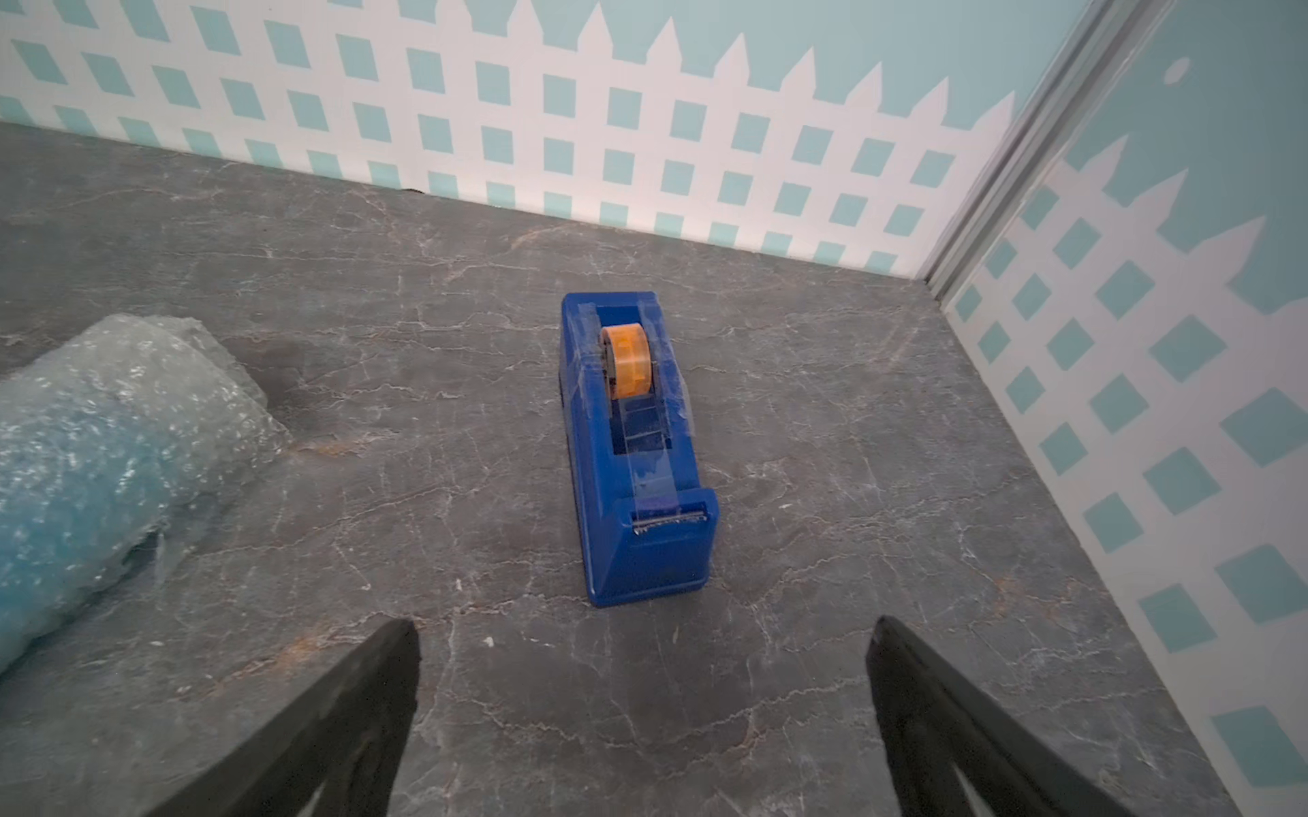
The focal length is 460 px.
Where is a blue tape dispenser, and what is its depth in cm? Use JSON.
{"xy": [637, 453], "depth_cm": 21.7}
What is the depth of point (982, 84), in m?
0.396
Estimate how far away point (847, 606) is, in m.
0.243
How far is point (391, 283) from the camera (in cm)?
35.6
